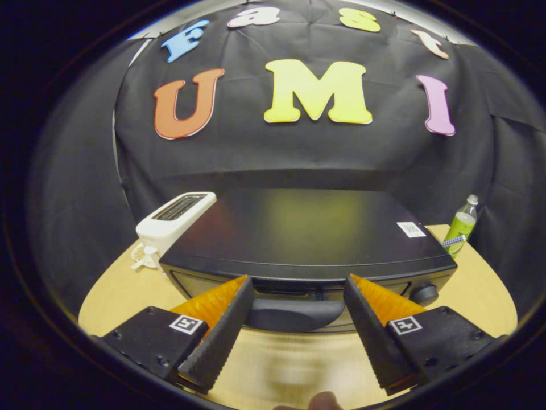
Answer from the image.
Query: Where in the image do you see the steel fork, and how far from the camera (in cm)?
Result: no steel fork visible
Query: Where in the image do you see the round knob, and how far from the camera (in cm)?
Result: (424, 293), 12 cm
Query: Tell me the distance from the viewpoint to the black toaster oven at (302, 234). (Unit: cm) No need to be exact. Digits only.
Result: 20
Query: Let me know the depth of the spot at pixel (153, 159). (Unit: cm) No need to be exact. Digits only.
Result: 60
